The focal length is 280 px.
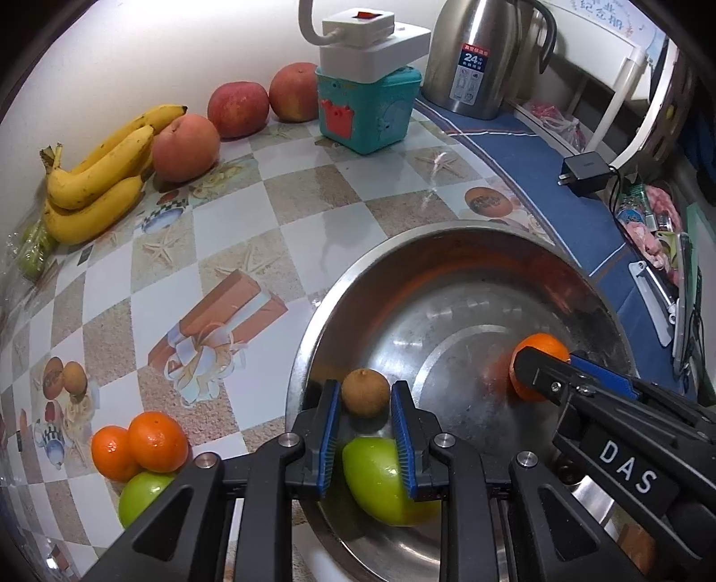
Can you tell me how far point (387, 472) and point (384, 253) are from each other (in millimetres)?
109

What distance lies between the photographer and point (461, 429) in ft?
0.464

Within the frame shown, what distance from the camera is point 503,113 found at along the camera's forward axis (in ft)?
1.097

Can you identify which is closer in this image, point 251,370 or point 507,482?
point 507,482

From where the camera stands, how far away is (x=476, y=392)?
0.495 ft

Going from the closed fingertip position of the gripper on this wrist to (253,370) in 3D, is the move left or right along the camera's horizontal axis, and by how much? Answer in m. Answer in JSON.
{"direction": "left", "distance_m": 0.062}

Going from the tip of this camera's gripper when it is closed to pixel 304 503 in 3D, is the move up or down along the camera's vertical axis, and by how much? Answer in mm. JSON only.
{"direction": "down", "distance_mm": 45}

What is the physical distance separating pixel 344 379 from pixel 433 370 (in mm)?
56

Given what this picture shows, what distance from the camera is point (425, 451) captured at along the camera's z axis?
7.6 centimetres

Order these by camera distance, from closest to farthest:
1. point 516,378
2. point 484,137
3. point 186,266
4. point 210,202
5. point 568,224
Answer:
point 516,378
point 186,266
point 210,202
point 568,224
point 484,137

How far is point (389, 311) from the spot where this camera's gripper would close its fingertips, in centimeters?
5.0

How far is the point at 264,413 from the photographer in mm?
139

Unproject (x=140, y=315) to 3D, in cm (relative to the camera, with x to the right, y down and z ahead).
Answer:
(-16.3, 0.0, 15.4)

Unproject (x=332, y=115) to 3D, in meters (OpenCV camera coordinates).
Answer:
(-0.028, -0.188, 0.208)

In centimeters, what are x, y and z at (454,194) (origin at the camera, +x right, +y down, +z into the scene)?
(8.1, -10.7, 21.7)

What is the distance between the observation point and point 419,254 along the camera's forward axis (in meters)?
0.157

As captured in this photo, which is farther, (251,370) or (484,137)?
(484,137)

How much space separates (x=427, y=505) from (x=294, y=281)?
14.6 centimetres

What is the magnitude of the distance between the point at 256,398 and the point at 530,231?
0.254m

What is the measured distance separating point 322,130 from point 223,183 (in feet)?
0.380

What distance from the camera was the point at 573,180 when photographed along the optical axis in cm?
24.0

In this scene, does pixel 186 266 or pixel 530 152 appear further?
pixel 530 152

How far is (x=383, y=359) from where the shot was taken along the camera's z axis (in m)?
0.155

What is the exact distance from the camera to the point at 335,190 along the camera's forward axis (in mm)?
206

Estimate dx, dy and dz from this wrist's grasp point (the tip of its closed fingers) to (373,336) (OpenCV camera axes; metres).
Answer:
(0.007, -0.023, 0.025)

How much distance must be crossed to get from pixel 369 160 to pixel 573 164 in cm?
26.5

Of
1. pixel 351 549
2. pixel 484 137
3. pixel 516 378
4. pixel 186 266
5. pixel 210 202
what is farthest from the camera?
pixel 484 137
